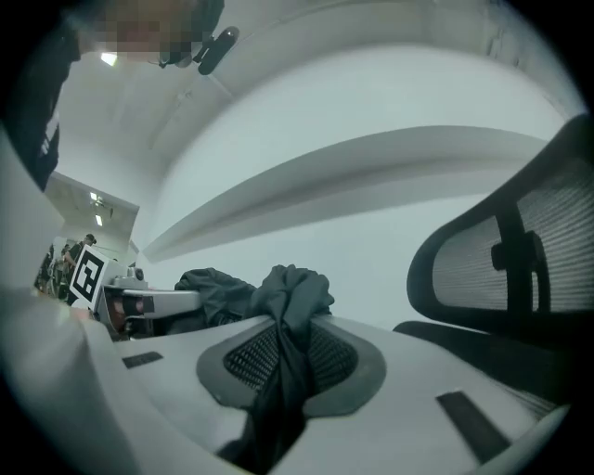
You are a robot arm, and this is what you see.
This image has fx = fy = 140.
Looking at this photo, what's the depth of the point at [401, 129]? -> 10.1 inches from the camera.
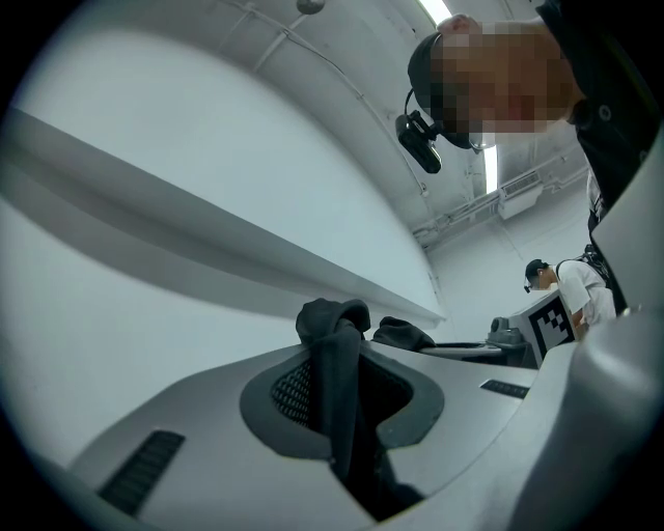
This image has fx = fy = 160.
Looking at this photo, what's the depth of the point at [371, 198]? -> 46.8 inches from the camera.
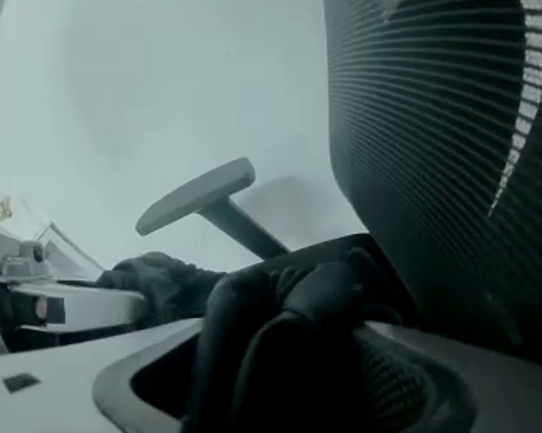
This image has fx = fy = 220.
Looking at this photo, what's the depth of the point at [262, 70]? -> 11.3 inches from the camera.
